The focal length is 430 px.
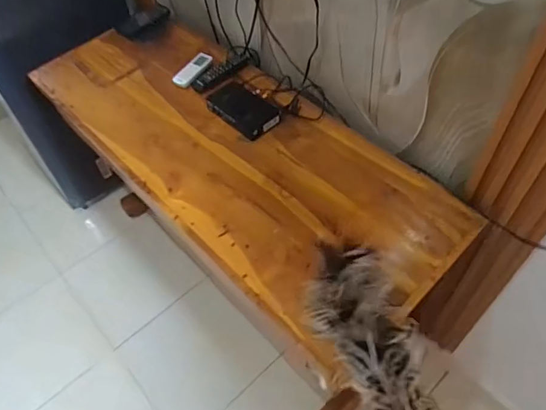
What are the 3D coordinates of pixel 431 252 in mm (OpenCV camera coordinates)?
(300, 90, 827)

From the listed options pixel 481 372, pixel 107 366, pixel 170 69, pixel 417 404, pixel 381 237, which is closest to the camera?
pixel 417 404

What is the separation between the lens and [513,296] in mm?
1262

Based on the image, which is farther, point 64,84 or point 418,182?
point 64,84

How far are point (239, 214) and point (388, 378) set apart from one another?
0.445m

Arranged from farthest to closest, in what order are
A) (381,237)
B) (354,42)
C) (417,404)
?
(354,42) → (381,237) → (417,404)

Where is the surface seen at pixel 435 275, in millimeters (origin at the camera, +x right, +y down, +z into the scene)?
(294, 128, 791)

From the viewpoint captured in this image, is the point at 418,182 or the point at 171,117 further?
the point at 171,117

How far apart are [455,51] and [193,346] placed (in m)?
1.301

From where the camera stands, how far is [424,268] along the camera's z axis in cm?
80.4

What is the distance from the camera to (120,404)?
1.508 metres

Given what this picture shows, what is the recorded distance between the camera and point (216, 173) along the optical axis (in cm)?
97.8

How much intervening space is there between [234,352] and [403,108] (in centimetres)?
106.9

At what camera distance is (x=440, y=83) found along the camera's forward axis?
2.719ft

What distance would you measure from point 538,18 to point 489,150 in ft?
0.816

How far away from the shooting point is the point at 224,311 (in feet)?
5.250

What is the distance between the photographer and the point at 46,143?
1.654 metres

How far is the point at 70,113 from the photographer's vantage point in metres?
1.153

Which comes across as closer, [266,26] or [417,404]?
[417,404]

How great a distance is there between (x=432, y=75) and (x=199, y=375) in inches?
50.15

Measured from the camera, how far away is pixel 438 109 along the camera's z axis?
2.868 feet

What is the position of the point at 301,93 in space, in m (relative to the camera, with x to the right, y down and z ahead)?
(0.073, -0.280, 1.093)

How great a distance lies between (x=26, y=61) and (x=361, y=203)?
1160 mm
